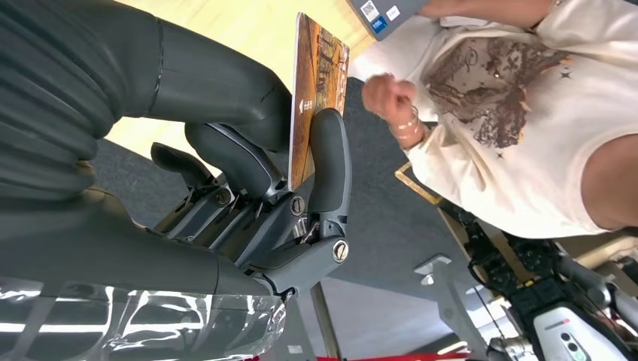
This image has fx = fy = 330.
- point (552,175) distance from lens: 19.8 in
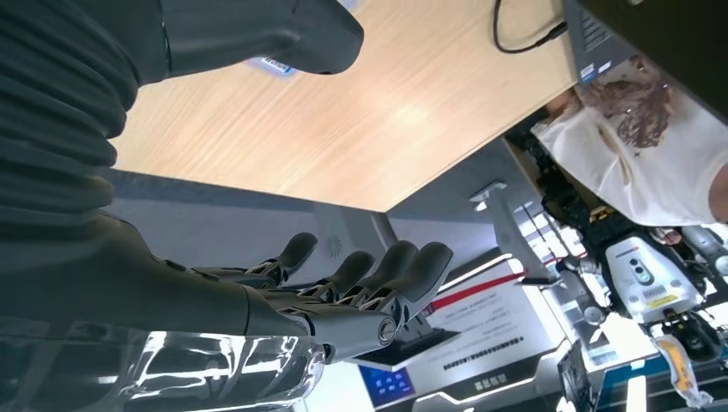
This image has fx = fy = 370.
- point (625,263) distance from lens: 65.6 in
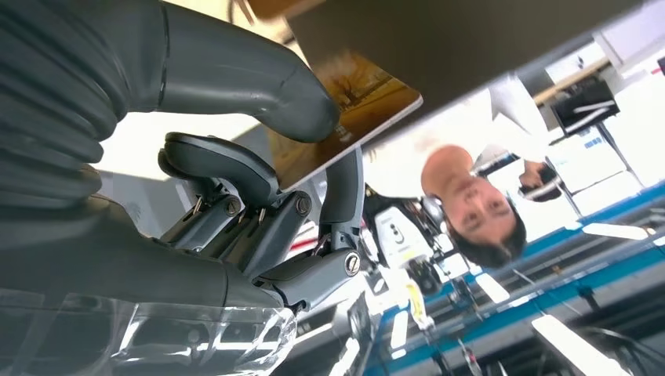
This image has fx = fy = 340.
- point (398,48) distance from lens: 10.8 in
